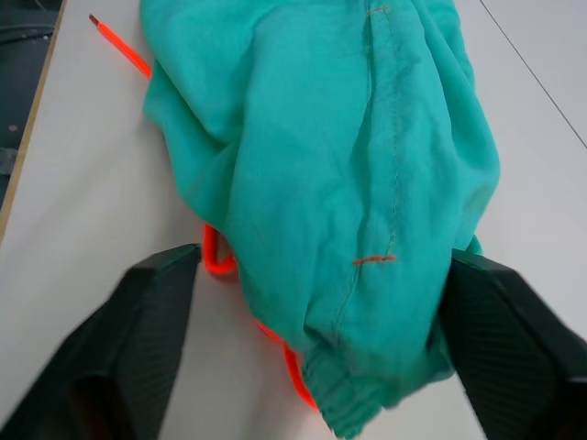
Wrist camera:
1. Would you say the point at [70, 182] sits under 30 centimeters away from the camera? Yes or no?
yes
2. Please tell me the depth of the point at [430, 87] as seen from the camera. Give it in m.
0.103
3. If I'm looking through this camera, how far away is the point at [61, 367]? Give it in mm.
60
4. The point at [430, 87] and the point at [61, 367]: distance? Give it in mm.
109
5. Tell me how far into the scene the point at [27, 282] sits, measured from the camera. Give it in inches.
5.6
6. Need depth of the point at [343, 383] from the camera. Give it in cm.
8.4
